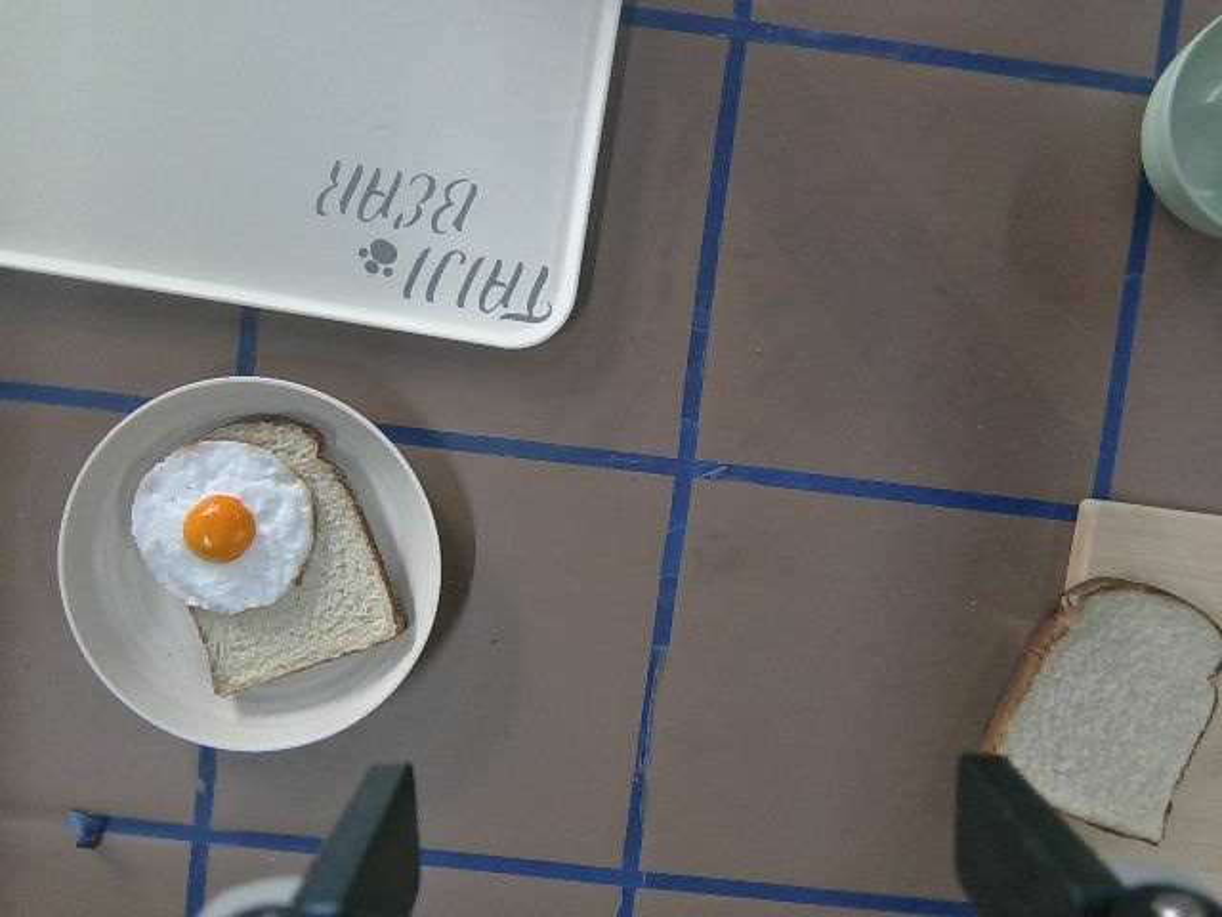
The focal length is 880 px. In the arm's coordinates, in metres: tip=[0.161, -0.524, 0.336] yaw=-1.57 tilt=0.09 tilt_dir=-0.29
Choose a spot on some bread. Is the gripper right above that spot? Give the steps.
Bread: at (340, 610)
Spot straight below the gripper: (624, 555)
Gap right in the picture ≈ -0.153 m
Gap up in the picture ≈ -0.025 m
Picture right, in the arm's axes = (cos(yaw), sin(yaw)) = (cos(-1.57), sin(-1.57)) = (0.001, -1.000)
Picture up, in the arm's axes = (-sin(yaw), cos(yaw)) = (1.000, 0.001)
Move = gap right · picture right + gap up · picture up = -0.153 · (0.001, -1.000) + (-0.025) · (1.000, 0.001) = (-0.025, 0.153) m
New position = tip + move = (0.161, -0.524) + (-0.025, 0.153) = (0.136, -0.371) m
Length of the move = √((-0.025)² + 0.153²) = 0.155 m
Lined up (within 0.02 m)? 0.155 ≥ 0.02, so no
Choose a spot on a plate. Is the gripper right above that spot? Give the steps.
Plate: at (134, 631)
Spot straight below the gripper: (624, 555)
Gap right in the picture ≈ -0.268 m
Gap up in the picture ≈ -0.037 m
Picture right, in the arm's axes = (cos(yaw), sin(yaw)) = (cos(-1.57), sin(-1.57)) = (0.001, -1.000)
Picture up, in the arm's axes = (-sin(yaw), cos(yaw)) = (1.000, 0.001)
Move = gap right · picture right + gap up · picture up = -0.268 · (0.001, -1.000) + (-0.037) · (1.000, 0.001) = (-0.037, 0.268) m
New position = tip + move = (0.161, -0.524) + (-0.037, 0.268) = (0.124, -0.256) m
Length of the move = √((-0.037)² + 0.268²) = 0.271 m
Lined up (within 0.02 m)? 0.271 ≥ 0.02, so no
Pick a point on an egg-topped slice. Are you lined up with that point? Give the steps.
Egg-topped slice: at (222, 514)
Spot straight below the gripper: (624, 555)
Gap right in the picture ≈ -0.208 m
Gap up in the picture ≈ 0.028 m
Picture right, in the arm's axes = (cos(yaw), sin(yaw)) = (cos(-1.57), sin(-1.57)) = (0.001, -1.000)
Picture up, in the arm's axes = (-sin(yaw), cos(yaw)) = (1.000, 0.001)
Move = gap right · picture right + gap up · picture up = -0.208 · (0.001, -1.000) + 0.028 · (1.000, 0.001) = (0.028, 0.208) m
New position = tip + move = (0.161, -0.524) + (0.028, 0.208) = (0.189, -0.316) m
Length of the move = √(0.028² + 0.208²) = 0.210 m
Lined up (within 0.02 m)? 0.210 ≥ 0.02, so no
